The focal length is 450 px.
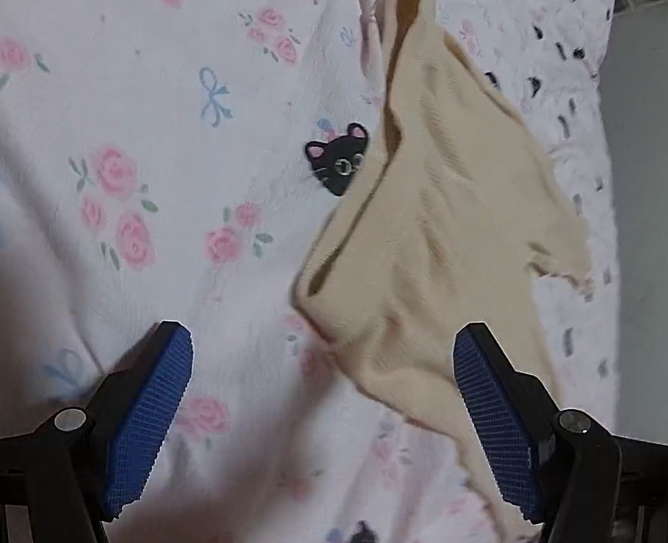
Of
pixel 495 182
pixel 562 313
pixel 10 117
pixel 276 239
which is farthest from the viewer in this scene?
pixel 562 313

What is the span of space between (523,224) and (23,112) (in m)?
0.316

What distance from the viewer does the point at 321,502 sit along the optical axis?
0.475ft

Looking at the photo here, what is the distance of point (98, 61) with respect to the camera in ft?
0.330

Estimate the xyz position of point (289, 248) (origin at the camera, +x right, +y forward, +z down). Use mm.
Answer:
(-15, 153, -8)

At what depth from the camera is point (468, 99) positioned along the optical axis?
0.270 metres

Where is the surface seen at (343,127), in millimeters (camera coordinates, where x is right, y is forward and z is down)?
(4, 181, -60)

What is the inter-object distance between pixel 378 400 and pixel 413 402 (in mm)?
21

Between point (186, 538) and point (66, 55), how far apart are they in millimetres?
136

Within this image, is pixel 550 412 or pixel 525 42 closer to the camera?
pixel 550 412

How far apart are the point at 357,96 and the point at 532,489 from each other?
174 mm

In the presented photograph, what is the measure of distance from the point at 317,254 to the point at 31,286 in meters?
0.100

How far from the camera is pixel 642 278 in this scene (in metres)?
1.319

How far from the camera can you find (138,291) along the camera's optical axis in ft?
0.360

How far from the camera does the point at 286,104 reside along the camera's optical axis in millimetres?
158

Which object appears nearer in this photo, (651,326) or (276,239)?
(276,239)

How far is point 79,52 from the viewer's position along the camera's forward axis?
96 millimetres

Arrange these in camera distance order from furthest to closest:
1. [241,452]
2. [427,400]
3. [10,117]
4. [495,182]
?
1. [495,182]
2. [427,400]
3. [241,452]
4. [10,117]

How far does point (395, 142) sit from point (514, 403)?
0.501 feet

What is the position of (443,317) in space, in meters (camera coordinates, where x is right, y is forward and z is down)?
(0.052, 0.211, 0.023)

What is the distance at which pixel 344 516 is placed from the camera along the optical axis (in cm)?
15.0

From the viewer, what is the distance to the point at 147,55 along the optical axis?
0.114 m

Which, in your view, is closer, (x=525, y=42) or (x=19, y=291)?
(x=19, y=291)
